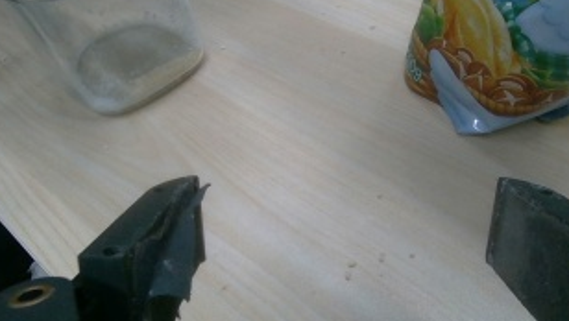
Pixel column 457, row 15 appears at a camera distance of fifteen centimetres.
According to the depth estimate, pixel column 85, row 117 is twenty-one centimetres from the camera.
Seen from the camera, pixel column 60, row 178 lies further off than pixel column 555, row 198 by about eleven centimetres.
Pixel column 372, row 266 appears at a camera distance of fourteen centimetres.
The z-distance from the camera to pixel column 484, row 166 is sixteen centimetres.
